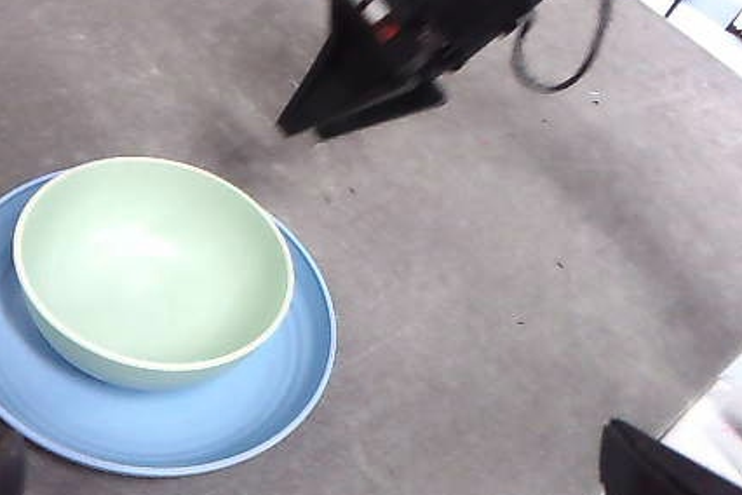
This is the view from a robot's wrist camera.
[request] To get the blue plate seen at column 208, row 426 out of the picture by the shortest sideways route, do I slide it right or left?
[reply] Left
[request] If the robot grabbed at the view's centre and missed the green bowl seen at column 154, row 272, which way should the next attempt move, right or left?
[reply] Left
